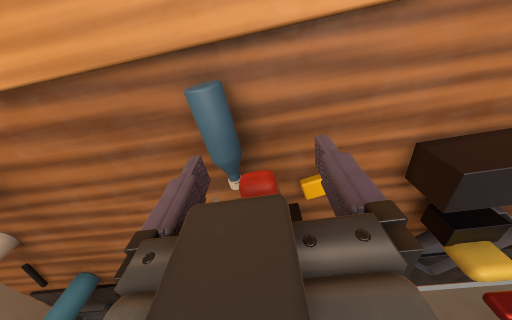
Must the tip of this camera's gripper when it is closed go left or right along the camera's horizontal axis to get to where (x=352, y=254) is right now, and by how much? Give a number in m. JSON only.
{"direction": "right", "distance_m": 0.028}

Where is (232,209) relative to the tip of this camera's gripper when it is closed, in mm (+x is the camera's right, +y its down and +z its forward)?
(-9, 15, -105)

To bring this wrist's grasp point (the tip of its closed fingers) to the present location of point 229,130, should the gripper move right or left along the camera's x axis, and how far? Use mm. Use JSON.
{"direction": "left", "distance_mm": 40}

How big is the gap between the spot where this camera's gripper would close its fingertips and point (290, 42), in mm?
178

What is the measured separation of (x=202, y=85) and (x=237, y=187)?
6.86 inches

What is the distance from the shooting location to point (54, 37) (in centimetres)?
22.3

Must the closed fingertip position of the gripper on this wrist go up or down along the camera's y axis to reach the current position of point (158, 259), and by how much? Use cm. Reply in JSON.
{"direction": "down", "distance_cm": 3.8}

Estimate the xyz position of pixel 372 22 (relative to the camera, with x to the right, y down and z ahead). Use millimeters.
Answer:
(144, -170, 227)

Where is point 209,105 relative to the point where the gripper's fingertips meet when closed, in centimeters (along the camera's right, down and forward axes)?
(-6.1, -6.9, 7.4)

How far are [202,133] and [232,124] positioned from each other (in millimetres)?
44

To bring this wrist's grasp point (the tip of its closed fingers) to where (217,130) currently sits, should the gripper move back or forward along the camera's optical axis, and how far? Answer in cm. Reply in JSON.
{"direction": "forward", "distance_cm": 9.3}

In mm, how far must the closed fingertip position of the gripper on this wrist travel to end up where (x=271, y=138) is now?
162

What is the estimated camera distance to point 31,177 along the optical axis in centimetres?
36.0

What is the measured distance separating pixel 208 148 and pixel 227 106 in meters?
0.068

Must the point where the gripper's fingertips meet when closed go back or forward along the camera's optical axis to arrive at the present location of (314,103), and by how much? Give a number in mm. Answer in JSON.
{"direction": "forward", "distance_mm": 124}

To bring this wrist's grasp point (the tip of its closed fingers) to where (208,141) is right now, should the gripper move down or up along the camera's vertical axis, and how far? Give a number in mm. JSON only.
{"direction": "up", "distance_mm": 26}

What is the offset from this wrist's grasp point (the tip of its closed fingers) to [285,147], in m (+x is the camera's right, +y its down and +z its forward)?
(0.050, -0.022, 0.166)

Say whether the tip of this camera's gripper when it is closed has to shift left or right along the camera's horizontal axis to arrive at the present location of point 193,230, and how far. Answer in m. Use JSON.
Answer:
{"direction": "left", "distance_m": 0.019}

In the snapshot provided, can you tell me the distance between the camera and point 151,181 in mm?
367

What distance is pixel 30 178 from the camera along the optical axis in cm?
36.2
